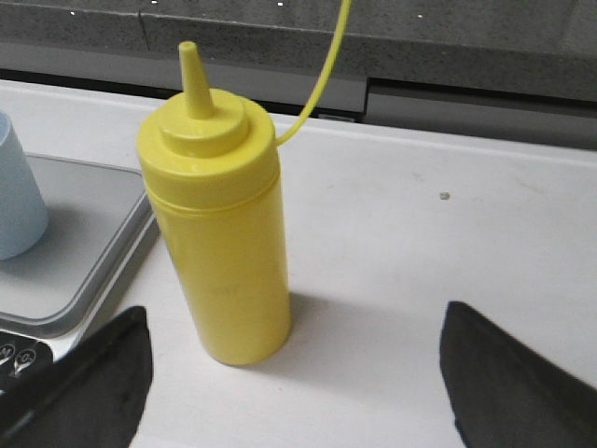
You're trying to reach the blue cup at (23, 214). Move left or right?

Left.

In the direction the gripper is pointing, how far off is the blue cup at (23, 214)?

18.2cm.

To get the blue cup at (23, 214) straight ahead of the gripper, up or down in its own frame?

Down.

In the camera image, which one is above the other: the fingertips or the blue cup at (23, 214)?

The blue cup at (23, 214).

